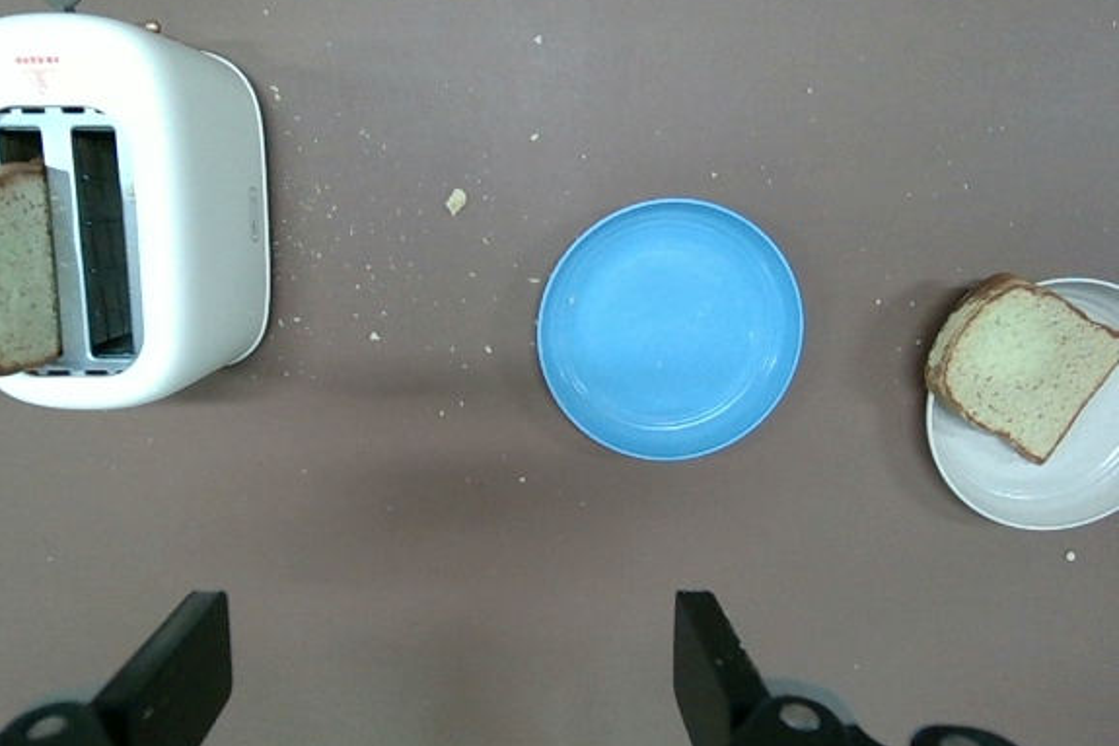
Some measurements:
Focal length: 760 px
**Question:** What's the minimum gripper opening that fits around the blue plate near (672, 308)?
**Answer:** It's about 198 millimeters across.

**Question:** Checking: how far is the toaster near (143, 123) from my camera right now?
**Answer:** Its depth is about 407 millimeters.

